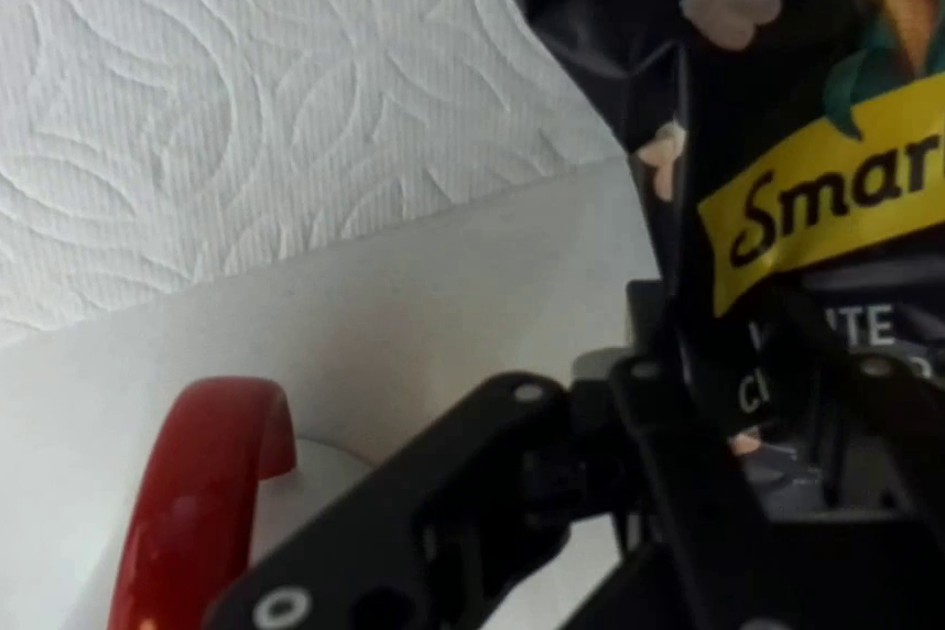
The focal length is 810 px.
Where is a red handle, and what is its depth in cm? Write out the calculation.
Position in the image: (205, 498)
Edges: (139, 488), (255, 526)
Apparent size = √((255 - 139)² + (526 - 488)²) = 122 px
Actual size ≈ 1.7 cm
Depth = focal length · actual size / apparent size = 810 · 1.7 / 122 = 11.3 cm
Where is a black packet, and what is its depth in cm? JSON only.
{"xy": [910, 158], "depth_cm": 15.4}
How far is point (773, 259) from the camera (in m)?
0.155
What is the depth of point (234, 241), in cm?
17.6
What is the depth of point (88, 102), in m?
0.159
